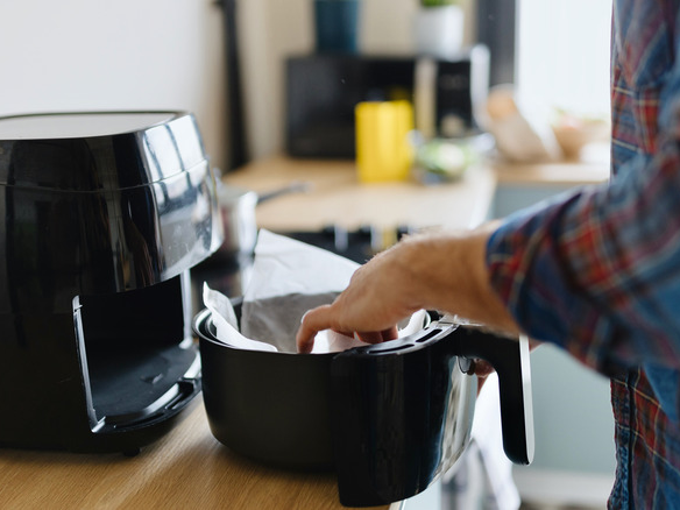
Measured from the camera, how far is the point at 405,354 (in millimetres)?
686

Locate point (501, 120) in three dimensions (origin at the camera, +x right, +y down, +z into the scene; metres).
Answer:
(0.44, -0.36, 2.23)

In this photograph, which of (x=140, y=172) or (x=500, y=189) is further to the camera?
(x=500, y=189)

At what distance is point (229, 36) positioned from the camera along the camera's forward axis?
2.21m

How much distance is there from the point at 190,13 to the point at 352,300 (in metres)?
1.44

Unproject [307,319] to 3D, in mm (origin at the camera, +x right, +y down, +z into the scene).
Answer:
(-29, 59, 762)

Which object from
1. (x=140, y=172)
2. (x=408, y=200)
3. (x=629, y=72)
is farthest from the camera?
(x=408, y=200)

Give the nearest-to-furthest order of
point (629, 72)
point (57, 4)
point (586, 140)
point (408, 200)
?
point (629, 72) → point (57, 4) → point (408, 200) → point (586, 140)

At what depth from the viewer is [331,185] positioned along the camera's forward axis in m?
2.08

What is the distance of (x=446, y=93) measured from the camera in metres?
2.26

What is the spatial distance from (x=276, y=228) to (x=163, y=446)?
85 cm

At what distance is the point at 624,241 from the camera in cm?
50

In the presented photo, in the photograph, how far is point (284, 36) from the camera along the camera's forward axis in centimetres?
261

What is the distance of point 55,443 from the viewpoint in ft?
2.65

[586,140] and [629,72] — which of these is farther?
[586,140]

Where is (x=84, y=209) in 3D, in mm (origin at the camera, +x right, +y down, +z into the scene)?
(-230, -41, 749)

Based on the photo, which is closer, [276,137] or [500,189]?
[500,189]

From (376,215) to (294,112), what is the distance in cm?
74

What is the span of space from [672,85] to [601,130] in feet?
6.22

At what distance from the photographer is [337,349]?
0.78m

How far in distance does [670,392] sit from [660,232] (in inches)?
8.0

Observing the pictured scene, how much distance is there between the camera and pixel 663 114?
55cm

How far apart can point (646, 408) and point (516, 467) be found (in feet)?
5.55
